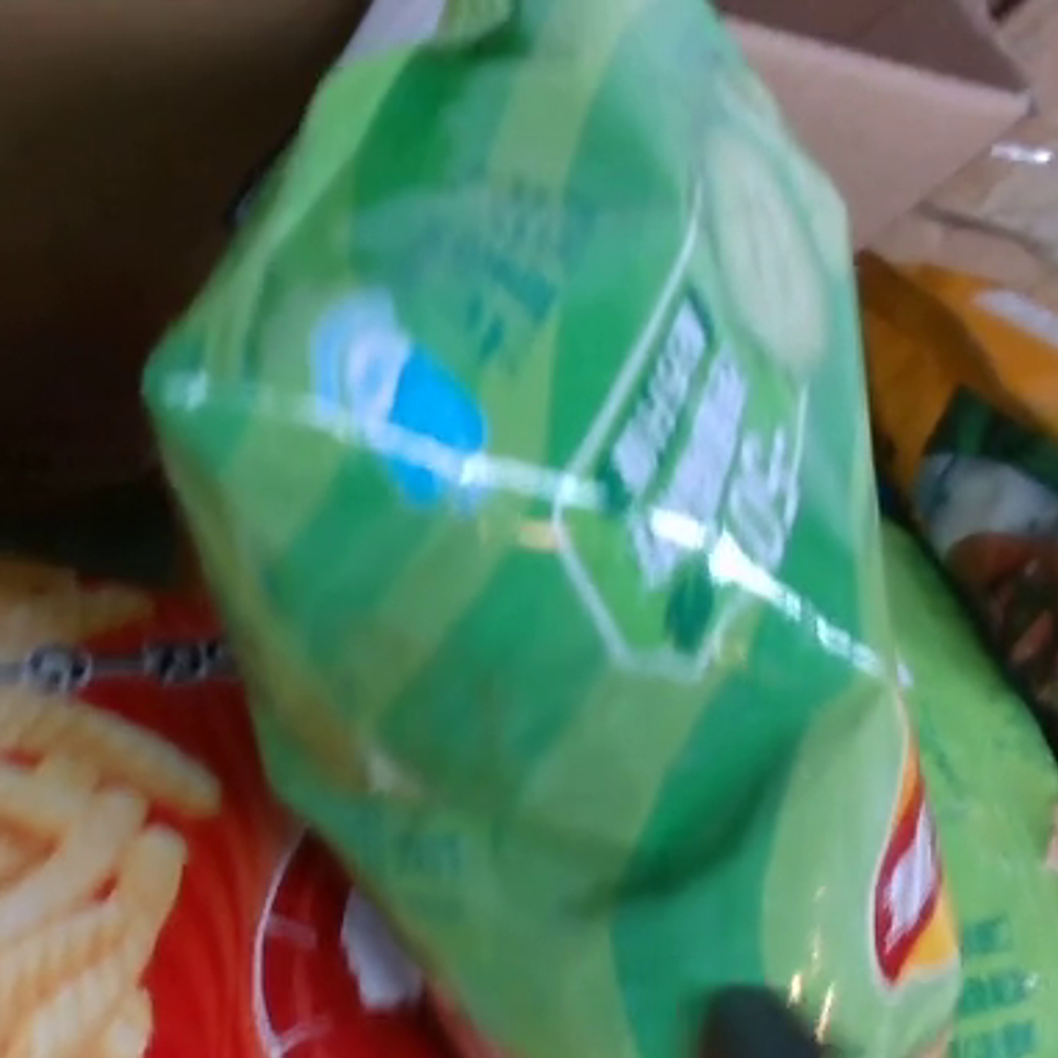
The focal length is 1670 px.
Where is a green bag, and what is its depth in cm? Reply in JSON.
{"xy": [510, 400], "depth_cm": 15.6}
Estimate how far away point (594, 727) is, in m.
0.18
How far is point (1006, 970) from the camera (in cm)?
34.9
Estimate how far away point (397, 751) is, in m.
0.19
